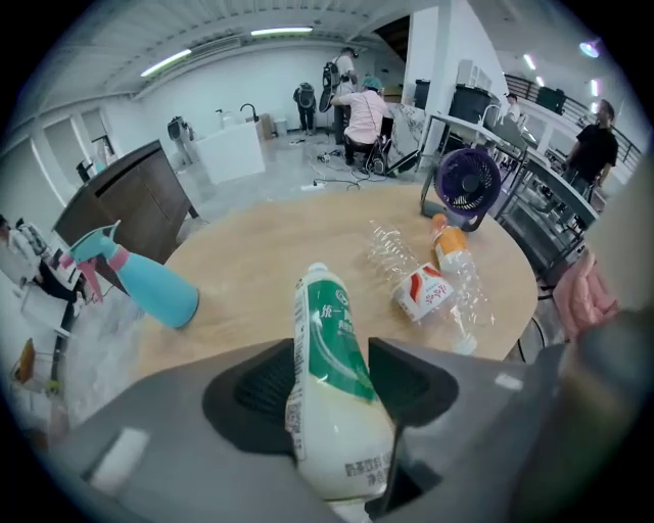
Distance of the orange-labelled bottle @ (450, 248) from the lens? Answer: 217 mm
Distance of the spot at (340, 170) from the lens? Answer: 1566 mm
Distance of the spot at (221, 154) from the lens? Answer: 1292 mm
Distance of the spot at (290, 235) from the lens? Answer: 292 mm
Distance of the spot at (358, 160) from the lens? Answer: 1733 mm
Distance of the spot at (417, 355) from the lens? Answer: 63 mm
